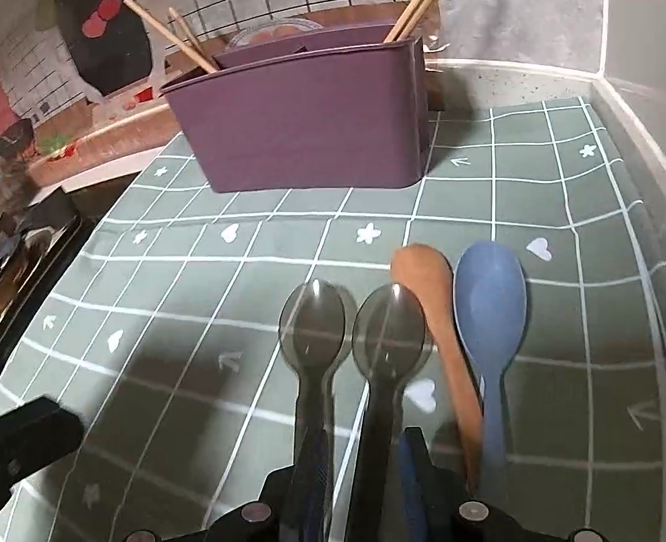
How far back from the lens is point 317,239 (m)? approximately 0.237 metres
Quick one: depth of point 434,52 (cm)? approximately 31.1 centimetres
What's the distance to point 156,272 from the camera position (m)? approximately 0.262 metres
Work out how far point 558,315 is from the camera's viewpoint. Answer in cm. approximately 16.3 centimetres
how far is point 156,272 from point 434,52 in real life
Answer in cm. approximately 30.3 centimetres
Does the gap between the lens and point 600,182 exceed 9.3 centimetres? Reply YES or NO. YES
